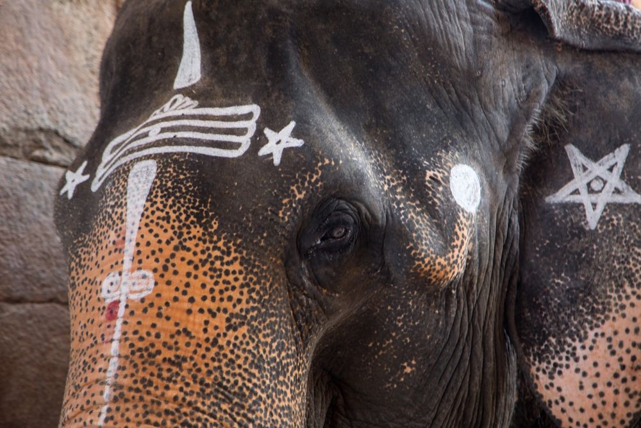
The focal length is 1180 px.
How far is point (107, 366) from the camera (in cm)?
176.7
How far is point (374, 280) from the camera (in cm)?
202.9
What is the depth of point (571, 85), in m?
2.297
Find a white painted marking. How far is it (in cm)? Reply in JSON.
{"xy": [169, 134], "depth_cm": 193.4}
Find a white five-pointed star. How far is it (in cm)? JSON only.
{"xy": [283, 140], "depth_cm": 193.7}
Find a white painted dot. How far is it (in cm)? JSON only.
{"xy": [465, 187], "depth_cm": 212.2}
